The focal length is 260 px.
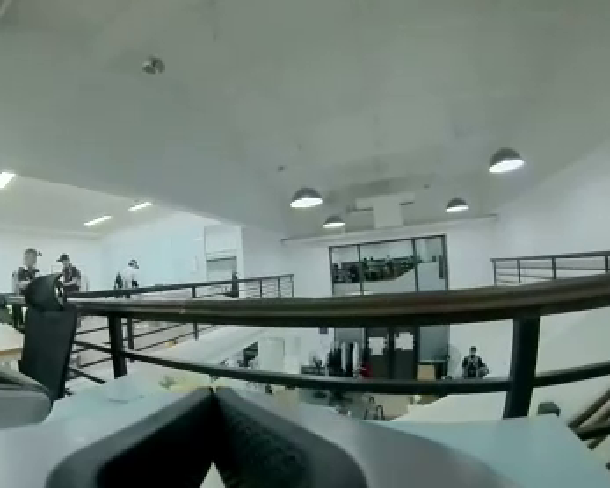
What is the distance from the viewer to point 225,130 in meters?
3.852

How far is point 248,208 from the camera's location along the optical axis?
5.141m

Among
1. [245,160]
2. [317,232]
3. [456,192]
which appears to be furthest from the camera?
[317,232]

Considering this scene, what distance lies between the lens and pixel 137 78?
244.9 centimetres

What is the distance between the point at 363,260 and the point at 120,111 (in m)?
6.112

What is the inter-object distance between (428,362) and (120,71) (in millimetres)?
8552

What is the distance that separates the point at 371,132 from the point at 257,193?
2438 mm

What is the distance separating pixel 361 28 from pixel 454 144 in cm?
311.5

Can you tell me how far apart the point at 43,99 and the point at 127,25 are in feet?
3.620

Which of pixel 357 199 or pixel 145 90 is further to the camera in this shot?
pixel 357 199

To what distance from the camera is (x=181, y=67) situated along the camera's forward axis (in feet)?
8.297

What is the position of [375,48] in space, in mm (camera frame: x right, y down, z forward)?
(919, -2205, 2788)

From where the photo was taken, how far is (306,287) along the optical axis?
6916 millimetres

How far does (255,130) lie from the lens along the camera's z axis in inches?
156.86

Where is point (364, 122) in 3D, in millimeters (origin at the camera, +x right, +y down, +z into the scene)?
(989, -1881, 4124)

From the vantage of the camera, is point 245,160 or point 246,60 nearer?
point 246,60

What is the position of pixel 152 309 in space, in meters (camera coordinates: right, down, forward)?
(-0.536, 0.238, 0.819)

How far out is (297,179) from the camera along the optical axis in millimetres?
5815

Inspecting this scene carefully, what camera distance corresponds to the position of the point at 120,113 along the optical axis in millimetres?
2369

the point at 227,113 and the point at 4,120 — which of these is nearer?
the point at 4,120

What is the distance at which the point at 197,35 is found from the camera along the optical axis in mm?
2210

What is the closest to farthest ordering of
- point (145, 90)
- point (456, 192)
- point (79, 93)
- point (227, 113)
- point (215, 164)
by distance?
point (79, 93)
point (145, 90)
point (227, 113)
point (215, 164)
point (456, 192)

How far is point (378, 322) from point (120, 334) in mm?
1015
